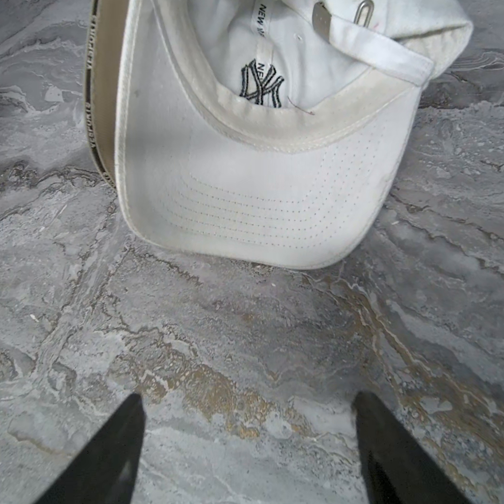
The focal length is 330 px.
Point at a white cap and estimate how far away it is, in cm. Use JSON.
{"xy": [284, 48], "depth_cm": 23.9}
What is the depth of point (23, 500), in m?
0.224
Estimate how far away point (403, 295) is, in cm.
21.7
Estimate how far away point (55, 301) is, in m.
0.282
